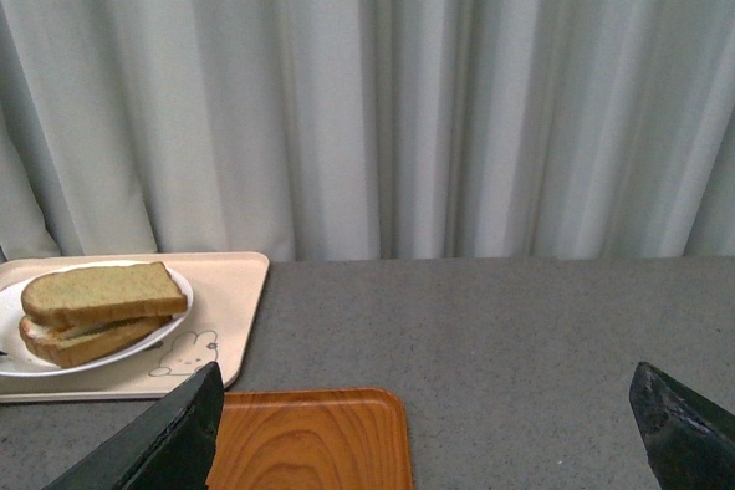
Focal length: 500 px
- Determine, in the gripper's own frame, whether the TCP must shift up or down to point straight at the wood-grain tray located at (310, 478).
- In the gripper's frame, pointing straight at the wood-grain tray located at (310, 478) requires the gripper to move down.
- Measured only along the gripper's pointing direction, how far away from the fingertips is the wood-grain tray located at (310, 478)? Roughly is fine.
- The wood-grain tray located at (310, 478) is 18 centimetres ahead.
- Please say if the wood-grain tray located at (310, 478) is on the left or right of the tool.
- The answer is left.
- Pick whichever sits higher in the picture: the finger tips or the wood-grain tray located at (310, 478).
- In the picture, the finger tips appear higher than the wood-grain tray located at (310, 478).
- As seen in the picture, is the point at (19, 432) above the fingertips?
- No.
